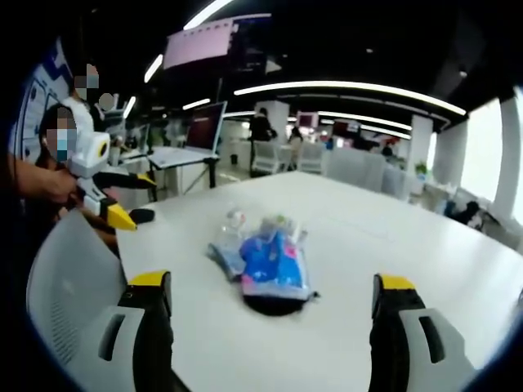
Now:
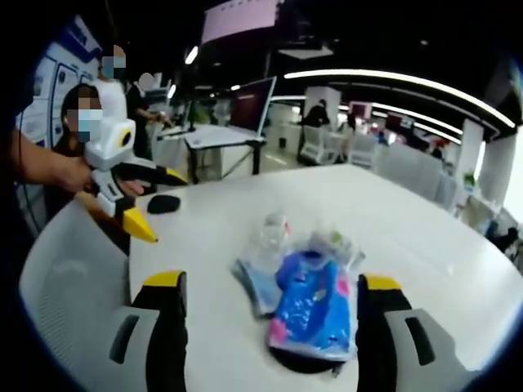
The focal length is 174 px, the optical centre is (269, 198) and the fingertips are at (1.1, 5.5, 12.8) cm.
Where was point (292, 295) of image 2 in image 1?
[254, 260]
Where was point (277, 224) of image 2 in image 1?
[234, 217]
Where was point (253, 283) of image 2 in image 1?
[224, 257]
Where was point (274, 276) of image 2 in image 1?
[238, 252]
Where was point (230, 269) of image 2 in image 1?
[204, 253]
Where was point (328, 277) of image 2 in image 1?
[277, 243]
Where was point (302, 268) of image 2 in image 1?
[258, 242]
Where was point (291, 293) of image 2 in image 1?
[252, 259]
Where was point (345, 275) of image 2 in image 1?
[291, 243]
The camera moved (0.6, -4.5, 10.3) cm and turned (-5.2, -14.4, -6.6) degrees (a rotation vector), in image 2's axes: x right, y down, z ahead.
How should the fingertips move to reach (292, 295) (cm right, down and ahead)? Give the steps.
In image 1: (254, 260)
Lens distortion: too large to triangulate
Estimated depth ≈ 20.2 cm
Right of the camera ≈ 3.1 cm
Down from the camera ≈ 12.7 cm
Offset = (right, down, depth) - fingertips = (3.1, 12.7, 20.2) - (1.1, 5.5, 12.8) = (2.0, 7.2, 7.4) cm
Between the fingers? no
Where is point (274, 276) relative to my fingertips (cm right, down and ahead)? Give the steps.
In image 1: (238, 252)
Lens distortion: small
Corrected for the turn = (238, 252) rotated by (5.2, 14.4, 6.6) degrees = (277, 233)
Parallax in y = 233 - 276 = -43 px
Pixels from centre = 233 - 198 = 35 px
Depth = (focal length × move down - pixels from centre × move ahead) / parallax = (174 × (-4.5) - 35 × 10.3) / (-43) = (-783 - 360.5) / (-43) = -1143.5 / (-43) = 26.6 cm
Right of the camera ≈ 0.8 cm
Down from the camera ≈ 12.8 cm
Offset = (right, down, depth) - fingertips = (0.8, 12.8, 26.6) - (1.1, 5.5, 12.8) = (-0.3, 7.3, 13.8) cm
Between the fingers? no
